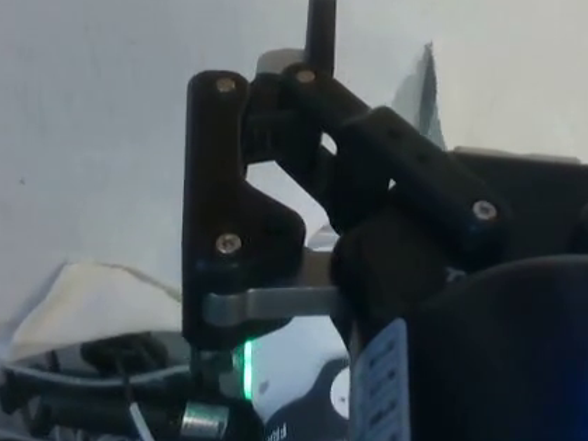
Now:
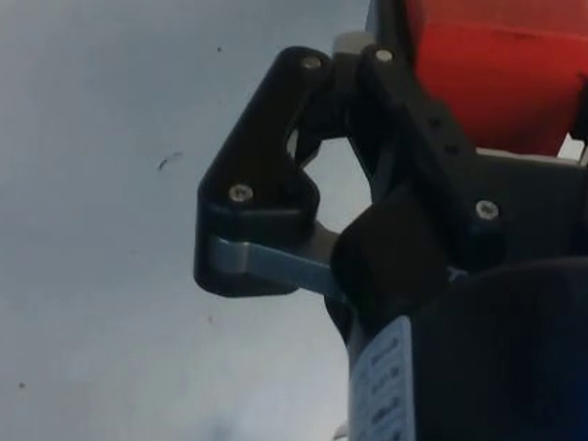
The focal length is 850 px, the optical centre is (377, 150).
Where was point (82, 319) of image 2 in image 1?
[84, 112]
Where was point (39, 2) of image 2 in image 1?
out of view
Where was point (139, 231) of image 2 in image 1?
[140, 23]
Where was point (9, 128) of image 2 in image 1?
out of view
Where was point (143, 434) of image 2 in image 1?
[135, 237]
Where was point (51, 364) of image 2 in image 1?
[53, 158]
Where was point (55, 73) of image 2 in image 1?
out of view
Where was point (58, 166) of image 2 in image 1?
out of view
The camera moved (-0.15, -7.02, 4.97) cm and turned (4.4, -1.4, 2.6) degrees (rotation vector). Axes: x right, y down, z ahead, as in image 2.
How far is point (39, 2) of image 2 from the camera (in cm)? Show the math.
Match in image 1: out of view, so can't triangulate
Depth by eye ≈ 35.0 cm
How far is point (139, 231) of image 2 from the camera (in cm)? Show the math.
Match in image 1: (140, 23)
Lens distortion: small
Corrected for the turn = (140, 23) rotated by (-4.4, 1.4, -2.6) degrees = (160, 100)
Disparity in y = 100 - 231 = -131 px
Pixels from centre = 100 - 150 = -50 px
Depth = (focal length × move down - pixels from centre × move ahead) / disparity = (850 × (-7.02) - (-50) × 4.97) / (-131) = (-5967 - (-248.5)) / (-131) = -5718.5 / (-131) = 43.7 cm
